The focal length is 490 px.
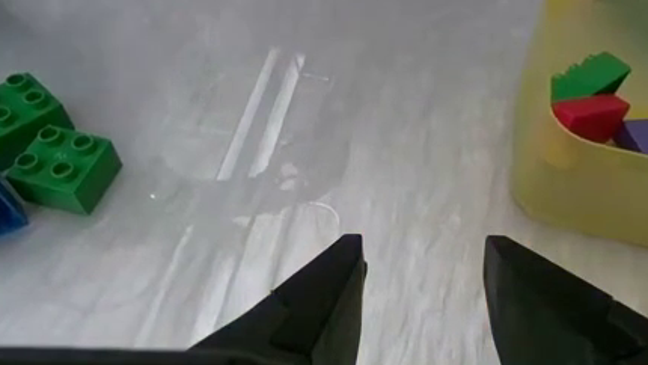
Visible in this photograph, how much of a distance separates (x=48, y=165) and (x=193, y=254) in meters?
0.074

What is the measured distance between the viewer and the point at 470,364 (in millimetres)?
201

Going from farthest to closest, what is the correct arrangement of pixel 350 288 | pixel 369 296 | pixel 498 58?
pixel 498 58
pixel 369 296
pixel 350 288

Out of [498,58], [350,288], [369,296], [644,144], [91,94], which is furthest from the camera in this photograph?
[498,58]

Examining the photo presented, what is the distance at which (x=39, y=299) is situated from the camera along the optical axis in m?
0.212

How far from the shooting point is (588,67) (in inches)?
10.34

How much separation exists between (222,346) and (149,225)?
0.184m

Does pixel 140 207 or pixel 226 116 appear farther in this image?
pixel 226 116

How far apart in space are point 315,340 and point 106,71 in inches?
10.74

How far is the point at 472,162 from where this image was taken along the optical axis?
0.866 feet

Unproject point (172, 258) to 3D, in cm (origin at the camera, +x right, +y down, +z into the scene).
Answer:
(-6.7, 3.4, 22.5)

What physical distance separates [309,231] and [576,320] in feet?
0.575

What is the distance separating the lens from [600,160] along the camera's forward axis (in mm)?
191

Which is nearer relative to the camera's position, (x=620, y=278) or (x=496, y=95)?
(x=620, y=278)

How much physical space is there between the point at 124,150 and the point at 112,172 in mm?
19

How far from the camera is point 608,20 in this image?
265mm

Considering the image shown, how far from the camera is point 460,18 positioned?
341 mm

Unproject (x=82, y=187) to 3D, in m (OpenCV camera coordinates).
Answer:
(-0.106, 0.002, 0.225)

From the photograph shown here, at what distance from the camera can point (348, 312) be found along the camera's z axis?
8.4cm

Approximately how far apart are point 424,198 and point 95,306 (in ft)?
0.514

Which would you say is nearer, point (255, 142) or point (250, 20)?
point (255, 142)

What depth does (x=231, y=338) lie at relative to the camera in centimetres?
6.4

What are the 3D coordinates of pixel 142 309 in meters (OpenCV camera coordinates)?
(-0.075, 0.053, 0.211)
